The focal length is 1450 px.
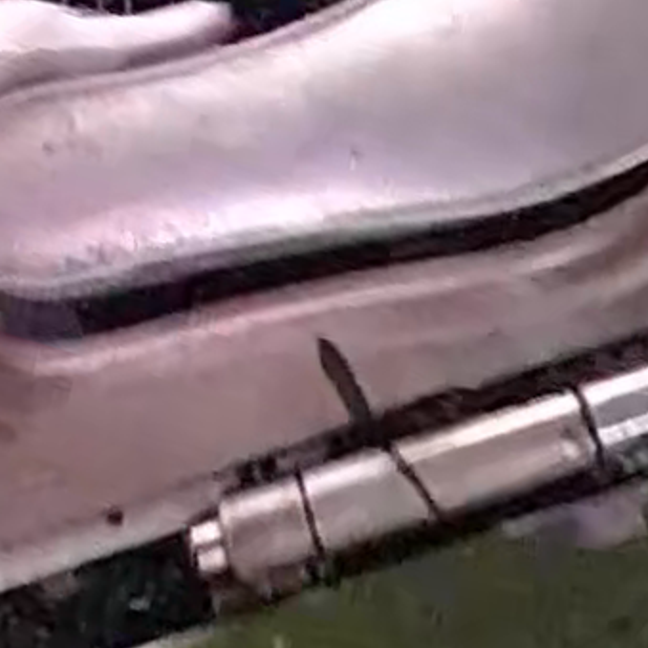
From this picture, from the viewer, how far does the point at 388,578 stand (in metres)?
0.439

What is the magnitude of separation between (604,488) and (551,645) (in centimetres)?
5.1

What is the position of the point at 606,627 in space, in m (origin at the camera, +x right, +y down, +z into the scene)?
(0.086, 0.092, 0.449)

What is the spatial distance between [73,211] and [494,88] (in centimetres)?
13.5

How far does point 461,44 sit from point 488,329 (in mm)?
90

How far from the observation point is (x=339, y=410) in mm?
435

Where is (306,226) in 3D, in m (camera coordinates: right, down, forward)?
(-0.005, -0.030, 0.445)

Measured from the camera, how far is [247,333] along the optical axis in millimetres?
441

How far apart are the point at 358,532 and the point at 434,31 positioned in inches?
6.06

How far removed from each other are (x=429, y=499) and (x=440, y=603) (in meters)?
0.039

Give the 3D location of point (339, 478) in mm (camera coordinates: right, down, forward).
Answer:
(5, 45, 426)

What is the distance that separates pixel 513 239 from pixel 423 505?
84 mm

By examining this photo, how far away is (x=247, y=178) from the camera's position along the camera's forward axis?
44.7 cm

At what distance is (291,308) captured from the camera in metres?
0.439

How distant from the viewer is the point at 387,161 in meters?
0.443

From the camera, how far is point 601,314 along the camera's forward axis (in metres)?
0.432

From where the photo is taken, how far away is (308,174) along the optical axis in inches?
17.52

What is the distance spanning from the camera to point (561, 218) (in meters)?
0.436
